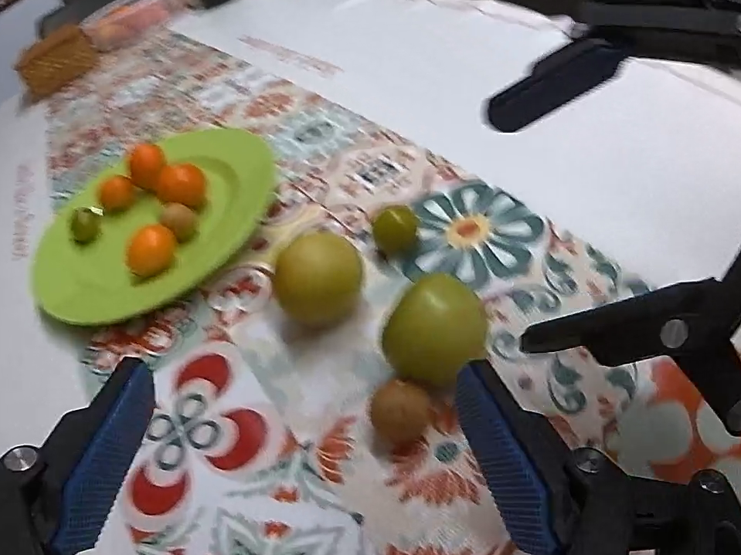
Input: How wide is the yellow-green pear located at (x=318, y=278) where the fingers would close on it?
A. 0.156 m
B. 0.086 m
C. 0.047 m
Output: C
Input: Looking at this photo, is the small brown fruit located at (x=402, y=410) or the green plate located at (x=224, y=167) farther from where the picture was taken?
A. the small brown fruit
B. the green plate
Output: B
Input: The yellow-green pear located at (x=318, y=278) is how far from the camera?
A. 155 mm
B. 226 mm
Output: B
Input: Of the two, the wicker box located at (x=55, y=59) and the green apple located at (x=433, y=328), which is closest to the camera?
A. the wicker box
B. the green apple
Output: B
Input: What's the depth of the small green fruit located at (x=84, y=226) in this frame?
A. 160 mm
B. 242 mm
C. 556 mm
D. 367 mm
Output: D
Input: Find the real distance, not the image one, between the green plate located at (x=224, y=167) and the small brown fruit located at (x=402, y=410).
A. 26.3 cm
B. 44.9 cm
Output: A
